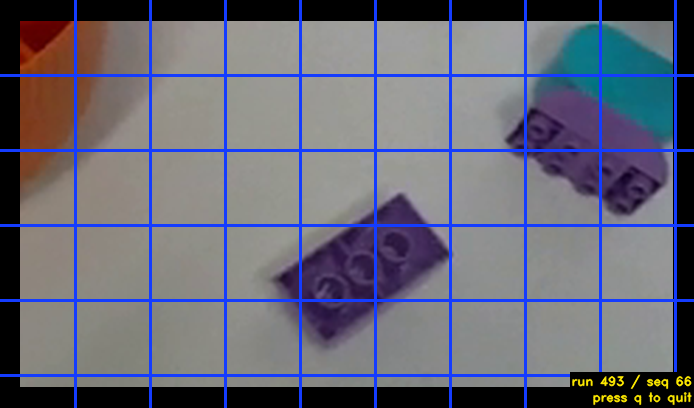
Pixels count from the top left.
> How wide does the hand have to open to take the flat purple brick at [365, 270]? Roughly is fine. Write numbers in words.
Three centimetres
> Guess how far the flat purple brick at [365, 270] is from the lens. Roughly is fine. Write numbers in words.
Forty-two centimetres
